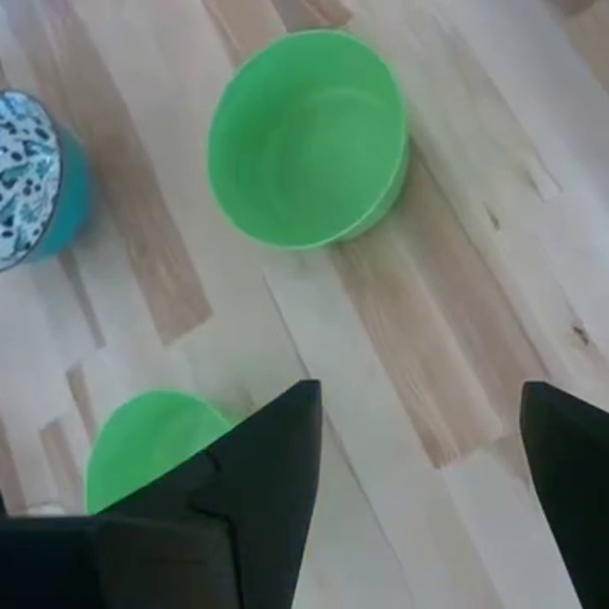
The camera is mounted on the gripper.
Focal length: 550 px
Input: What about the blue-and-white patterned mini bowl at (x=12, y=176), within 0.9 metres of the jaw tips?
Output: yes
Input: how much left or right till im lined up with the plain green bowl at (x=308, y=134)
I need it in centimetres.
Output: Around 5.0 centimetres to the left.
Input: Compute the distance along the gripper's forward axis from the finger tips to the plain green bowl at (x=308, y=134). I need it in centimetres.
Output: 25.9 centimetres from the fingertips.
